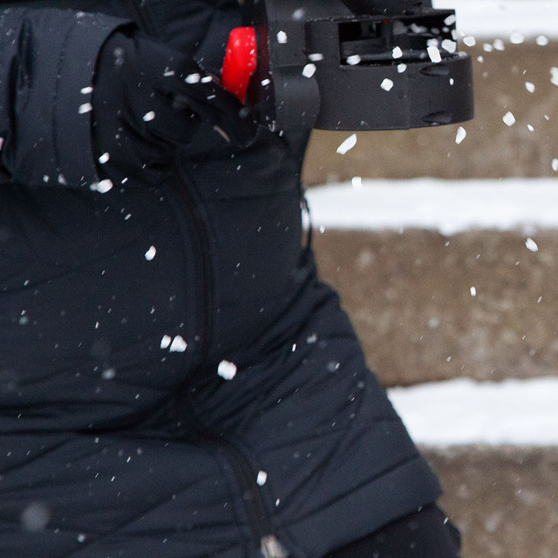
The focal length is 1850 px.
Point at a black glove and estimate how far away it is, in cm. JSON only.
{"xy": [157, 108], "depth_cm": 122.2}
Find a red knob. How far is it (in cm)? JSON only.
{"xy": [239, 61], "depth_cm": 124.5}
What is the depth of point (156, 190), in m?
1.33
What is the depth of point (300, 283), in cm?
144.7
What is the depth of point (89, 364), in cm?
132.4
